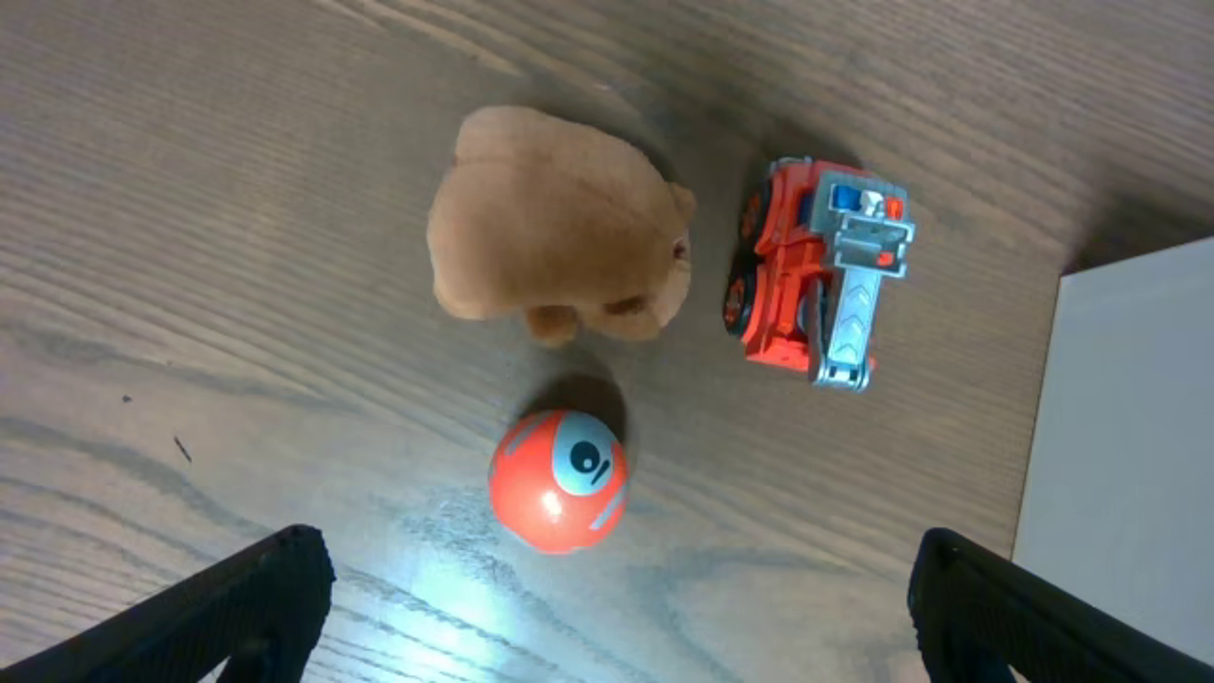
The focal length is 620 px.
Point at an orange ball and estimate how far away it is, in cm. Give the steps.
Location: (560, 480)
Edge pixels: (558, 410), (558, 553)
Size in pixels = 553 − 410 = 143 px
Real size ≈ 5.6 cm
Distance = focal length × real size ÷ size in pixels = 620 × 5.6 ÷ 143 = 24.3 cm
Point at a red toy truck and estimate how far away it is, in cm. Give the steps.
Location: (816, 266)
Edge pixels: (782, 366), (850, 167)
Size in pixels = √((850 − 782)² + (366 − 167)²) = 210 px
Real size ≈ 8.4 cm
Distance = focal length × real size ÷ size in pixels = 620 × 8.4 ÷ 210 = 24.8 cm
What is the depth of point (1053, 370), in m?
0.308
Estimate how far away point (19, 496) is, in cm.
27.2
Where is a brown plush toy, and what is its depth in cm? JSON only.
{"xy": [551, 239], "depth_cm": 21.5}
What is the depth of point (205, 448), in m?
0.280
